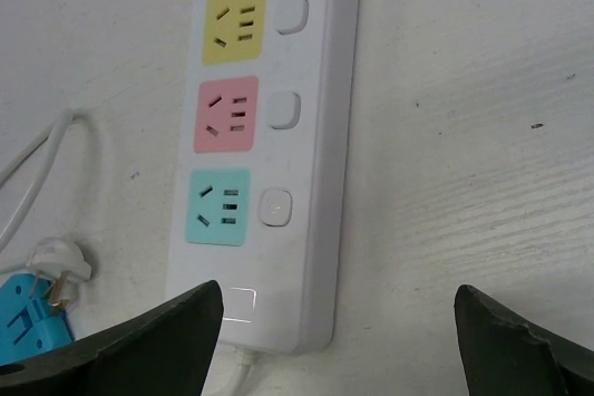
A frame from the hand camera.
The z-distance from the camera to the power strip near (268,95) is 7.5in.
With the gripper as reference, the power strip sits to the left.
